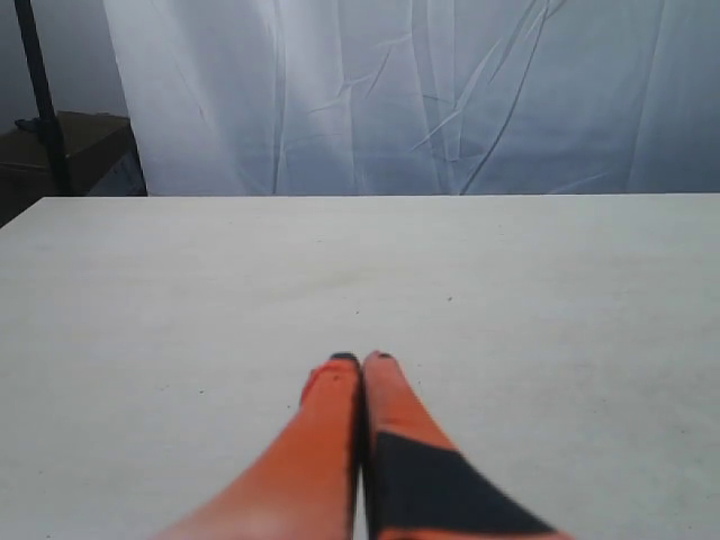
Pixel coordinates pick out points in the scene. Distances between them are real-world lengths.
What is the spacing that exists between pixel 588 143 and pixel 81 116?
809 millimetres

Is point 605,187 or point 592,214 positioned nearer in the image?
point 592,214

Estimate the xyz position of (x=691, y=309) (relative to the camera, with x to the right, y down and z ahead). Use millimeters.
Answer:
(275, 54, 462)

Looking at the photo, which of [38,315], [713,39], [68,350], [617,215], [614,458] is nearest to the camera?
[614,458]

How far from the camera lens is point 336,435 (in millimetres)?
83

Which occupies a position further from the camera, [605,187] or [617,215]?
[605,187]

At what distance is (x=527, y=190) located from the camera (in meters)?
0.824

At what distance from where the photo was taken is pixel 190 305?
18.98 inches

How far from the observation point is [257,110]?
2.525 ft

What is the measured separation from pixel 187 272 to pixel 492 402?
0.309 metres

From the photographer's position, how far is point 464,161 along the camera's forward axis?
808 mm

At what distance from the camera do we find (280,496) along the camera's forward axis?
0.067 metres

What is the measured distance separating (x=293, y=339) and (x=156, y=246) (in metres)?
0.224

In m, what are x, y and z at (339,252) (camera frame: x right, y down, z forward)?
(-0.019, 0.008, 0.562)

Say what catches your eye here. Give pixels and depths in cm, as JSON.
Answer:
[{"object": "dark stand", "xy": [39, 101], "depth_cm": 74.7}]

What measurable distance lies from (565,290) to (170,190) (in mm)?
569

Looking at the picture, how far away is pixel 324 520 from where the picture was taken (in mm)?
62

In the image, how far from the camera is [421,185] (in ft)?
2.696
